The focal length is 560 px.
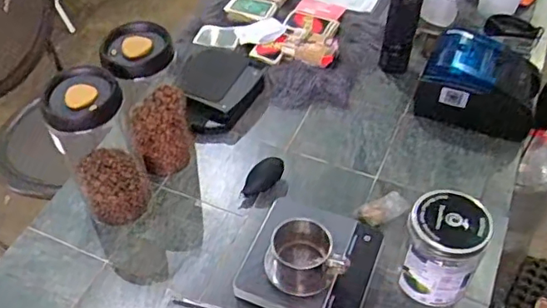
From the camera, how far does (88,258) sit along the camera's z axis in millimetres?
782

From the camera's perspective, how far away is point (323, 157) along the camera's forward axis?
0.91 m

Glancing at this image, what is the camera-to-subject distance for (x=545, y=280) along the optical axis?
1915 millimetres

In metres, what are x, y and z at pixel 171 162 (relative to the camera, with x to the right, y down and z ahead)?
(-0.163, 0.014, 0.869)

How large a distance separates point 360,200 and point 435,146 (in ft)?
0.61

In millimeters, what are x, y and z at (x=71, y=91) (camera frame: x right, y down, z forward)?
(-254, -79, 680)

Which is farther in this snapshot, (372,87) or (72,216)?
(372,87)

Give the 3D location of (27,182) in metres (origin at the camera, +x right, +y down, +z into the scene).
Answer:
(-0.511, 0.060, 1.117)

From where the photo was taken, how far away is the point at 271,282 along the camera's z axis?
70.7cm

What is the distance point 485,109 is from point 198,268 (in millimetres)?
527

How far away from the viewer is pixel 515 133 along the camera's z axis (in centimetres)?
95.5

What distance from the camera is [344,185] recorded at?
86.7 centimetres

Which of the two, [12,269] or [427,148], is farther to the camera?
[427,148]

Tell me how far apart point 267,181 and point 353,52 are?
36.0 centimetres

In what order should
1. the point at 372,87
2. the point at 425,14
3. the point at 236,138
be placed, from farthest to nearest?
the point at 425,14, the point at 372,87, the point at 236,138

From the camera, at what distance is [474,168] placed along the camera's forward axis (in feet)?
2.98

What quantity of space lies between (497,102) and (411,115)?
131 millimetres

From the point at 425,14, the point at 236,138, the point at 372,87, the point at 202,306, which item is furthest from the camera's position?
the point at 425,14

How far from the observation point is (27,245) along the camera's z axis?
2.622 feet

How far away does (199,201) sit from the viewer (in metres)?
0.85

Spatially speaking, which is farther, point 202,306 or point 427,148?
point 427,148

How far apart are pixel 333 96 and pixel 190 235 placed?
1.206 ft

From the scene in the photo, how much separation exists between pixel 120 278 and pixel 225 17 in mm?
596
